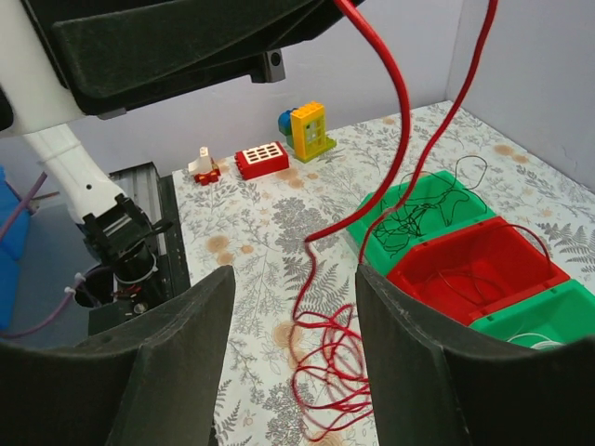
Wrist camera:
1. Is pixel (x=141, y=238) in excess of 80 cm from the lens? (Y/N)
N.
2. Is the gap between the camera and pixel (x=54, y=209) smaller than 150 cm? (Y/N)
Y.
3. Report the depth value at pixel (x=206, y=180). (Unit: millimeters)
745 mm.
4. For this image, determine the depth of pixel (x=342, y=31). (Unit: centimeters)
75.9 cm.
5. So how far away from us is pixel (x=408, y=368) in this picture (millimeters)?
79 mm.
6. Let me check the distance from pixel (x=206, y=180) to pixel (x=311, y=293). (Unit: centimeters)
35.1 cm.
